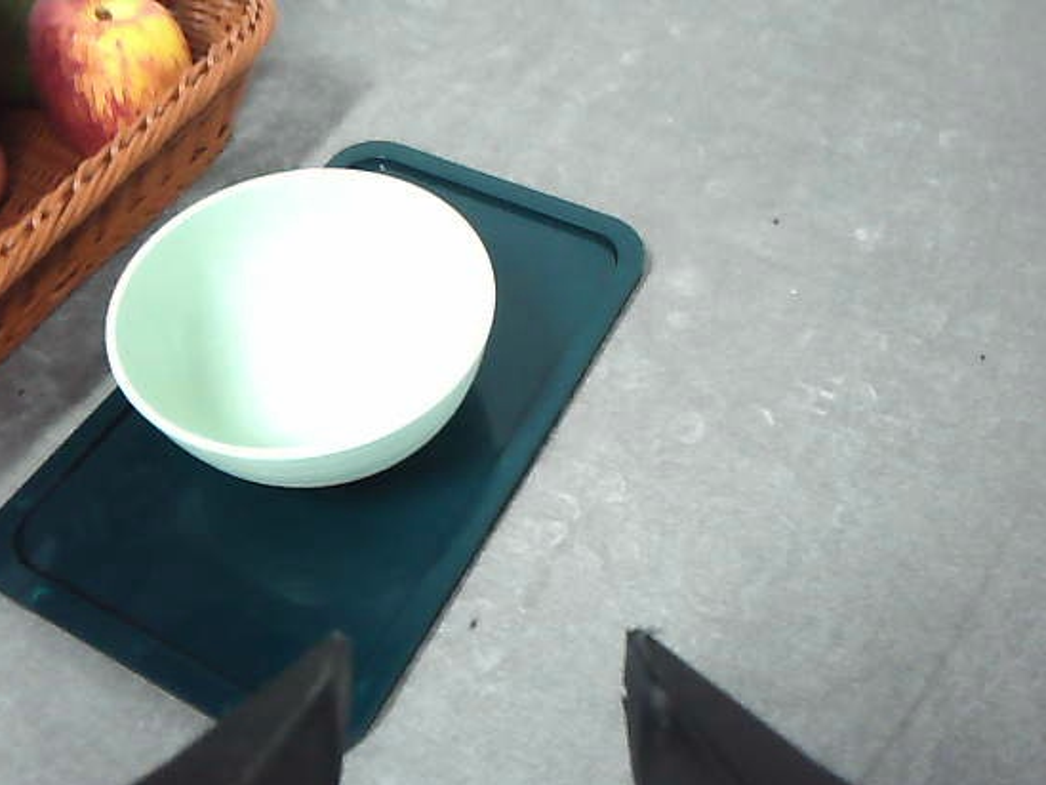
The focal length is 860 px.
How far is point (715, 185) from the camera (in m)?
0.419
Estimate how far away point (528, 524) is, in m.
0.323
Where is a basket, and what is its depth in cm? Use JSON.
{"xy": [71, 210], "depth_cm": 33.8}
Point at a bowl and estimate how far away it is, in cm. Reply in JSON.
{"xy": [300, 324], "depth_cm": 35.3}
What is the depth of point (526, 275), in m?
0.386
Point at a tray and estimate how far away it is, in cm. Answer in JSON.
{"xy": [193, 572], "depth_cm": 31.2}
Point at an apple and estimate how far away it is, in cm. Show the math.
Pixel: (105, 56)
Endpoints: (33, 77), (178, 77)
Size in the image = 178 - 33 = 145 px
Actual size ~ 6.1 cm
Distance from the camera = focal length * actual size / size in the image = 860 * 6.1 / 145 = 36.2 cm
